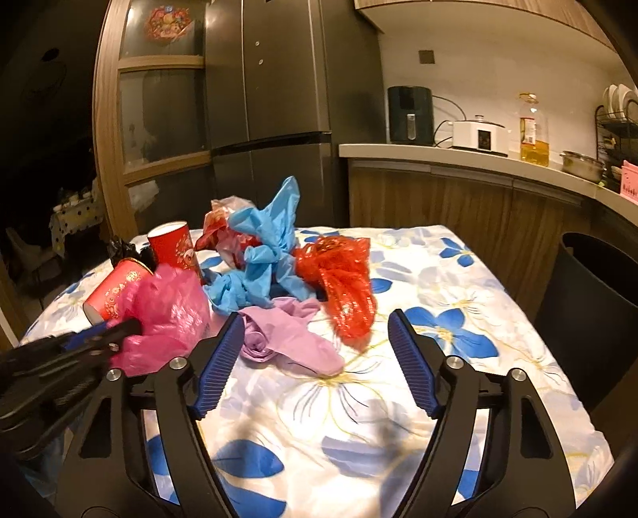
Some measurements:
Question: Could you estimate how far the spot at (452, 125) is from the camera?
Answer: The camera sees the spot at (452, 125) at a depth of 88.6cm.

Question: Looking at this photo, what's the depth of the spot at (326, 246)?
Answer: The spot at (326, 246) lies at roughly 24.0cm from the camera.

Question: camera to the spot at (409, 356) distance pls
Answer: The spot at (409, 356) appears at a camera distance of 8.7cm.

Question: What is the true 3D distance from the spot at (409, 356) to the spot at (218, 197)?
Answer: A straight line from the spot at (409, 356) to the spot at (218, 197) would be 133.3cm long.

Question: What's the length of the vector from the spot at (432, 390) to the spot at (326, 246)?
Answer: The distance from the spot at (432, 390) to the spot at (326, 246) is 18.6cm.

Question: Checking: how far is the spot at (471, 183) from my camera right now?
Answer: The range from the camera to the spot at (471, 183) is 65.0cm.

